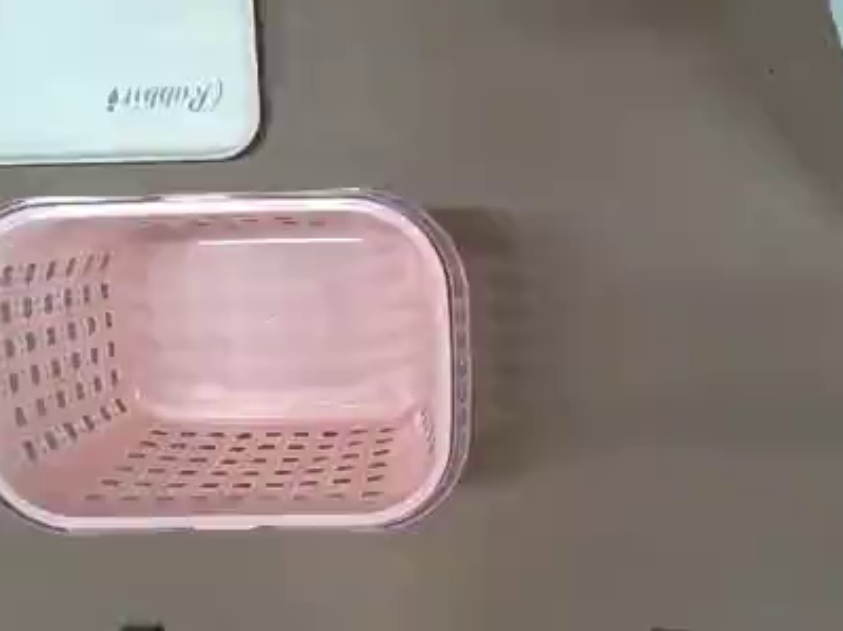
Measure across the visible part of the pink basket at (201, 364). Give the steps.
Physical size: about 19.7 cm
Opposite edges: (206, 197), (211, 528)
Apparent size = sqrt((211 - 206)^2 + (528 - 197)^2) = 331 px
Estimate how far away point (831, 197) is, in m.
0.615
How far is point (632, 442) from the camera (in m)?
0.656
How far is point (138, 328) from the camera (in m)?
0.633
